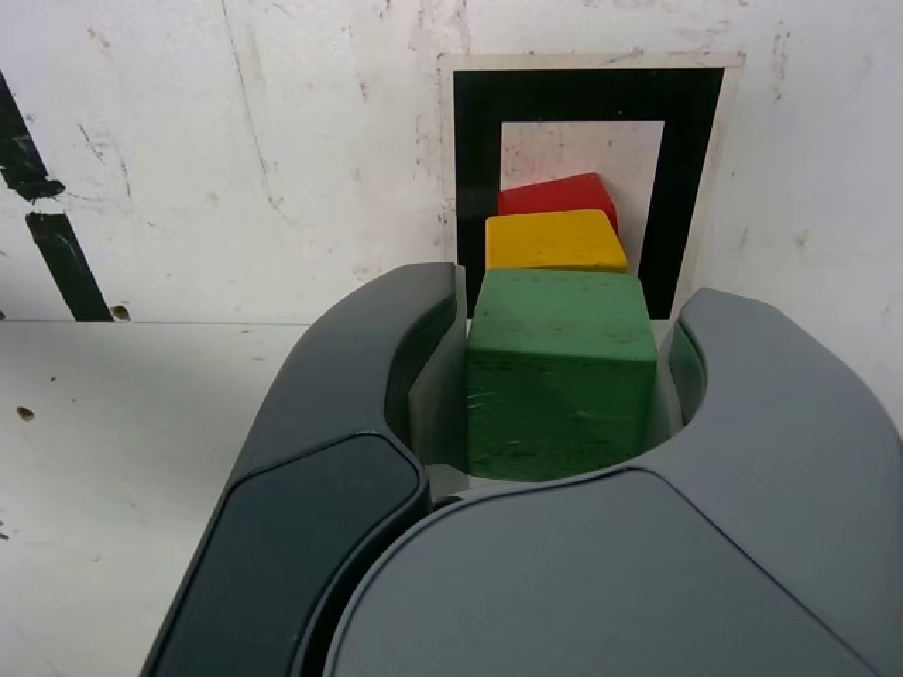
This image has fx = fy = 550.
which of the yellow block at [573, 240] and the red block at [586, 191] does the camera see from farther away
The red block.
